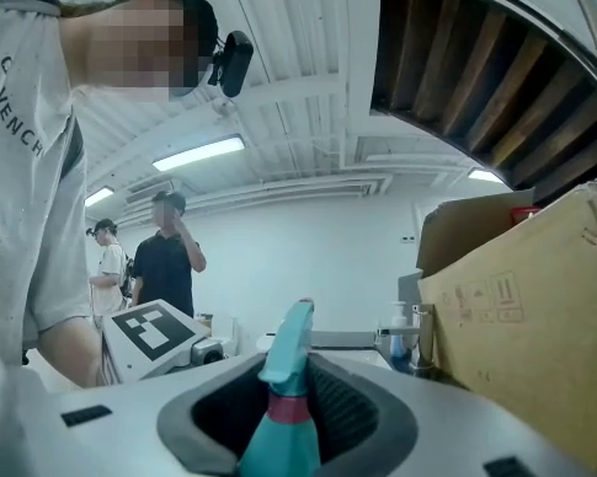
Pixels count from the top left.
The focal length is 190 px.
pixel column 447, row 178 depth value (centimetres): 237.5
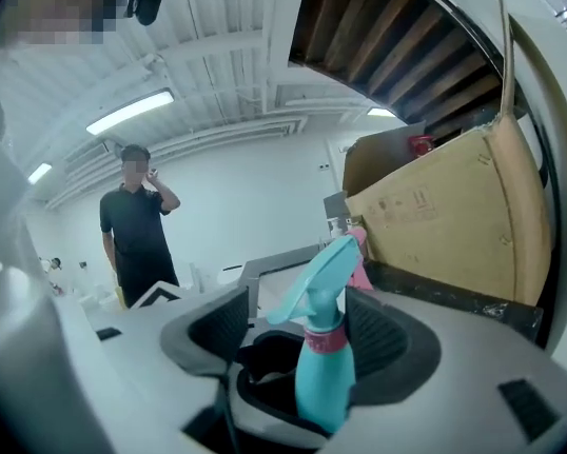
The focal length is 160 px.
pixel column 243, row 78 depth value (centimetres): 148.7
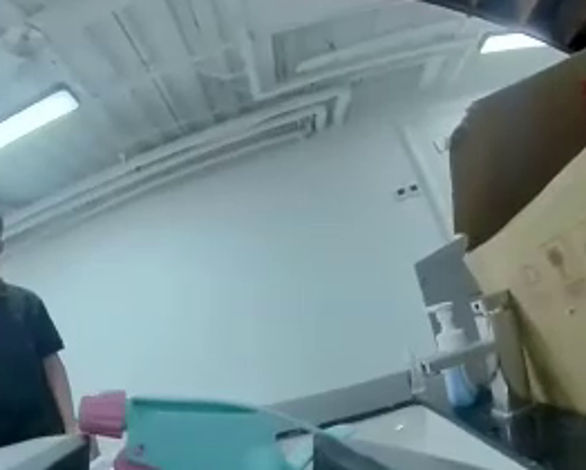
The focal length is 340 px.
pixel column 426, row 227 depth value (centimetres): 271.0
